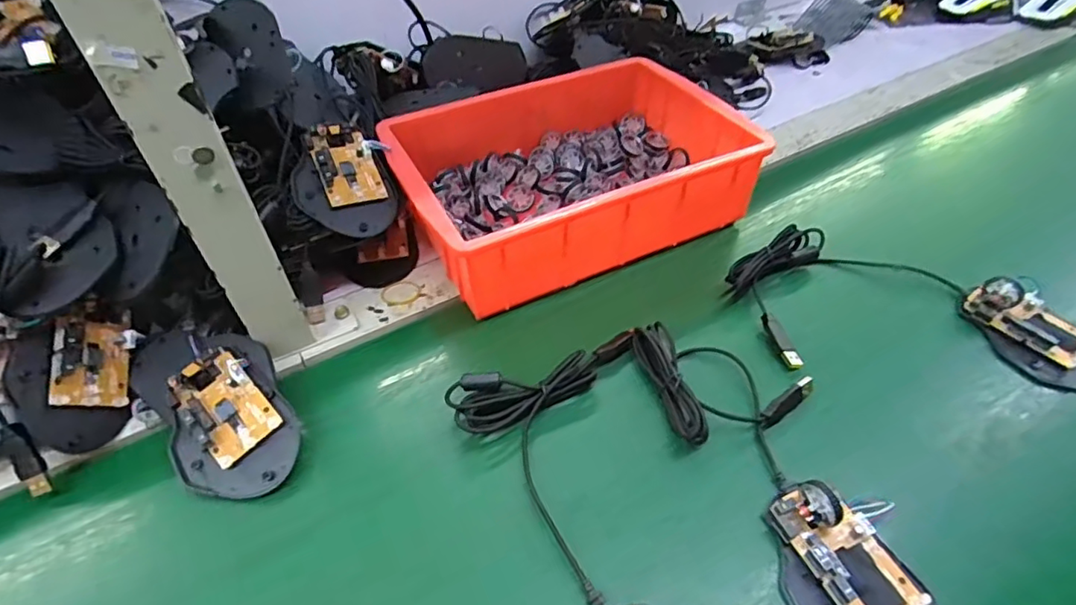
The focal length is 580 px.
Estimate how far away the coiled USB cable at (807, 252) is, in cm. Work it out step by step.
Edges: (785, 367), (966, 289)
Real size ≈ 16.3 cm
Size in the image = √((966 - 785)² + (367 - 289)²) = 197 px
Depth = focal length · real size / size in the image = 580 · 16.3 / 197 = 48.0 cm
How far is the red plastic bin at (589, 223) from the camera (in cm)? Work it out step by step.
Edges: (436, 255), (765, 130)
Real size ≈ 32.2 cm
Size in the image = √((765 - 436)² + (255 - 130)²) = 352 px
Depth = focal length · real size / size in the image = 580 · 32.2 / 352 = 53.1 cm
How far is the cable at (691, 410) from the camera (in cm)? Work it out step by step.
Edges: (631, 337), (804, 400)
Real size ≈ 12.8 cm
Size in the image = √((804 - 631)² + (400 - 337)²) = 184 px
Depth = focal length · real size / size in the image = 580 · 12.8 / 184 = 40.3 cm
